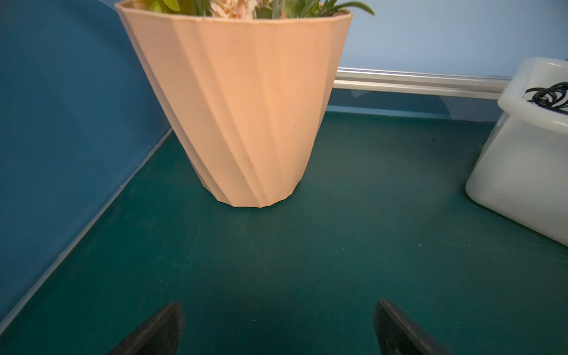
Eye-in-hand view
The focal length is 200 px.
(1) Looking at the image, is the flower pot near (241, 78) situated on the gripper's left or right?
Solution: left
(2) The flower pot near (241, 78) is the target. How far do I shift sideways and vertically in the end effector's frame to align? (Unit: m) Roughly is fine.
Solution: left: 0.02, then up: 0.09
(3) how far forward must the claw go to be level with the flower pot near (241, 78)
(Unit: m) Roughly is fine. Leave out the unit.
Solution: 0.08
